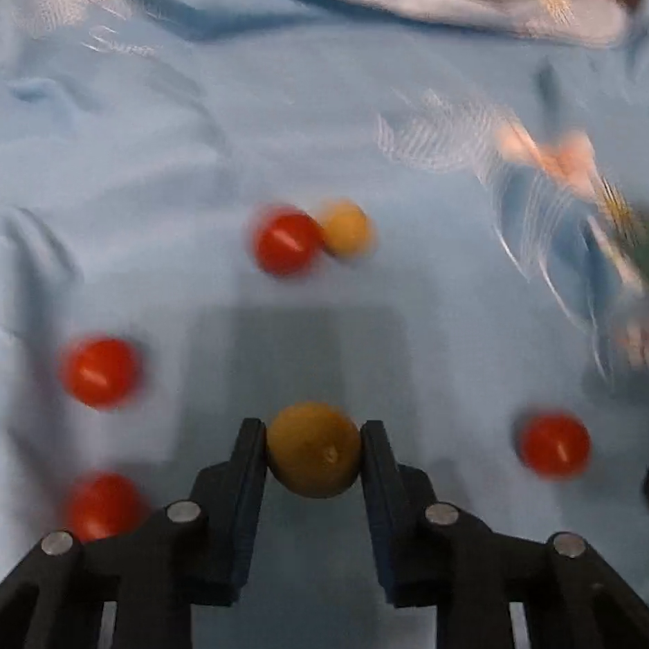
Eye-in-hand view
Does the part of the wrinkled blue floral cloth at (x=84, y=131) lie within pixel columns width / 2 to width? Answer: no
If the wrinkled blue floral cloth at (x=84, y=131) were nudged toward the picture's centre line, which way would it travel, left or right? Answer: right
